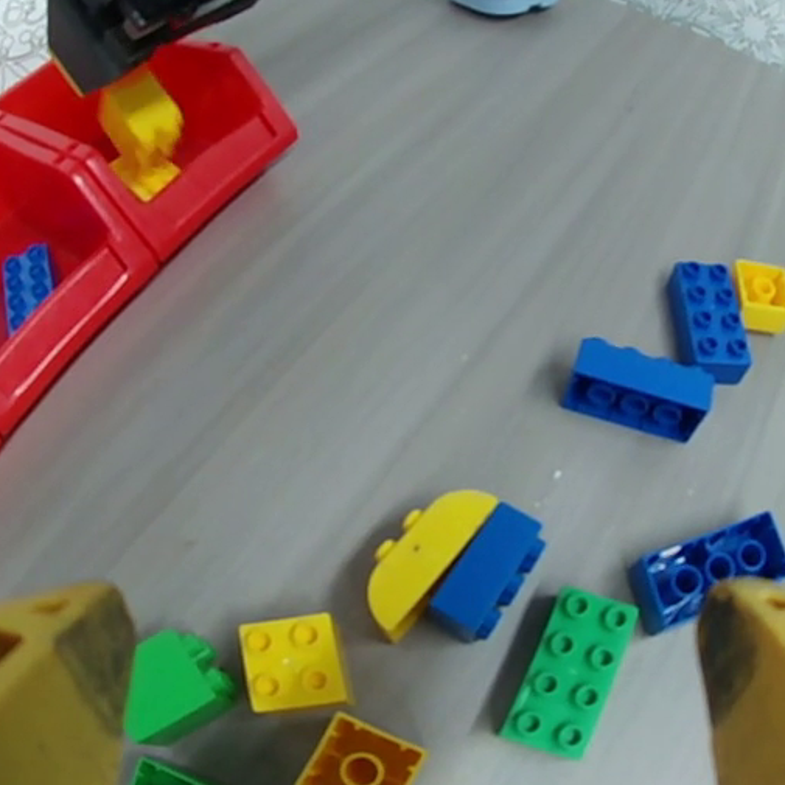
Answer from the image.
> In the wrist camera image, does the blue lego seen at <672, 579> need to be moved right or left to be at the blue brick seen at <481, 585>?
left
> OK, so which way does the green brick seen at <558, 703> need to be slid to line up with the gripper, left or right in this view?
left
> Does 9 centimetres of forward motion overshoot the green brick seen at <558, 703>, in terms of where the gripper's fingertips end up? Answer yes or no.
yes
